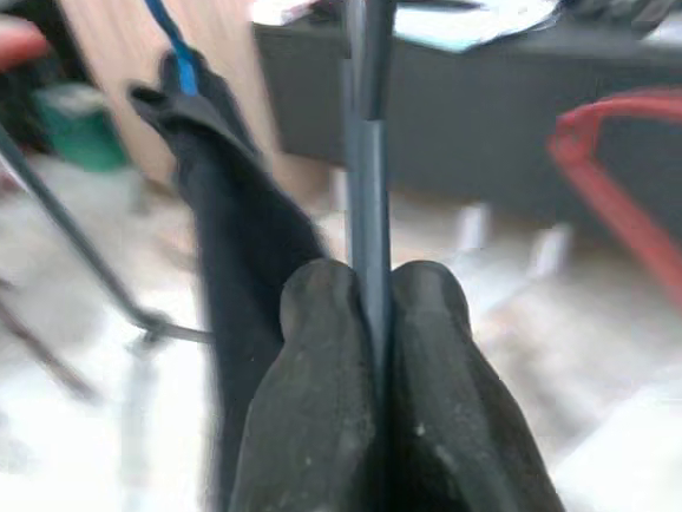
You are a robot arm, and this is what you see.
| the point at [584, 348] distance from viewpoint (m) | 0.918 |
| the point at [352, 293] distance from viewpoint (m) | 0.081 |
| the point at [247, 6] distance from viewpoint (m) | 1.105 |
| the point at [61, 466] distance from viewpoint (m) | 0.960 |
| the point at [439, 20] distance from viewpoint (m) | 0.843 |
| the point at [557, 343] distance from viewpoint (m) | 0.933 |
